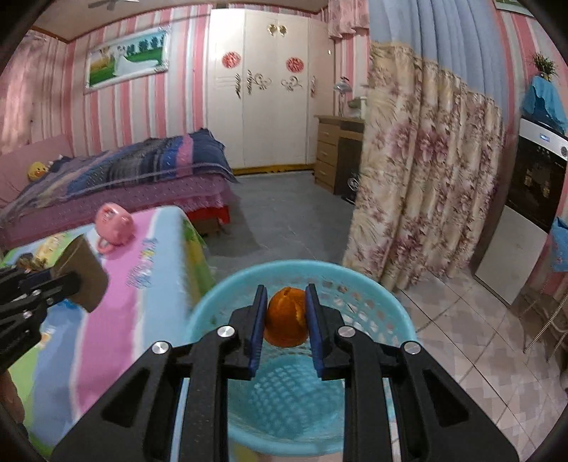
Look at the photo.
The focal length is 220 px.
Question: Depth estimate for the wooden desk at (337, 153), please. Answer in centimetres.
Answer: About 181.2 cm.

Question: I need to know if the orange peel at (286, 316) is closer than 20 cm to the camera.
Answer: yes

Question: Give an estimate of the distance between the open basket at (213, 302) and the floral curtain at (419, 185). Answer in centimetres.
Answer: 67.6 cm or so.

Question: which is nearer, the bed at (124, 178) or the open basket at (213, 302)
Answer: The open basket sits closer.

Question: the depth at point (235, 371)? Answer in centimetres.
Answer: I'd say 6.2 cm.

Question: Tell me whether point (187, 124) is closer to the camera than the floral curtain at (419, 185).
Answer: no

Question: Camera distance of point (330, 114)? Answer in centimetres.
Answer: About 249.4 cm from the camera.

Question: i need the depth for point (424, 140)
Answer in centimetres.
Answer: The camera is 52.8 cm from point (424, 140).

